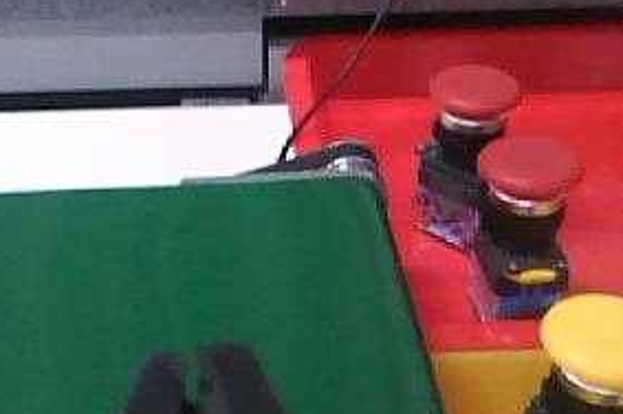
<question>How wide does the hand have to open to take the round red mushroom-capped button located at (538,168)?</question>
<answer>about 37 mm</answer>
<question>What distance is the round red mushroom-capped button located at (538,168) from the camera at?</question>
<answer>about 405 mm</answer>
